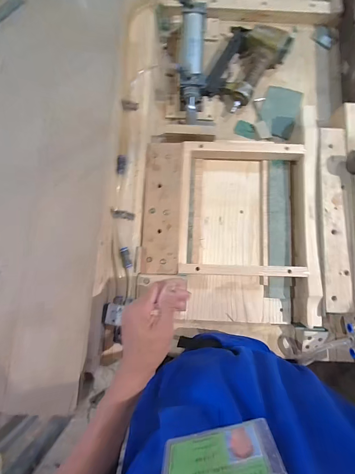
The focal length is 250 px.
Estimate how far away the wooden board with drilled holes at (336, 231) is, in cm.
53.1
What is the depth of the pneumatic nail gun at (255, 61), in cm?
63.3
